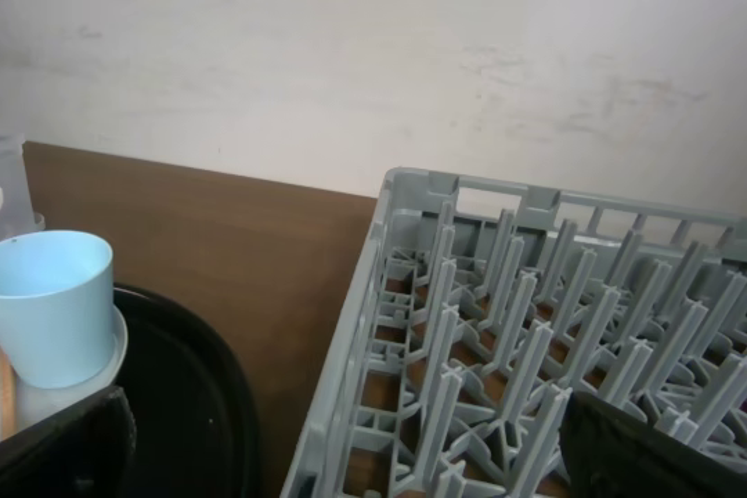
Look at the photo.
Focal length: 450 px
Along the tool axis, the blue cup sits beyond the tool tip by 13.5 cm.
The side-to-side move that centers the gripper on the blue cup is 16.5 cm left.
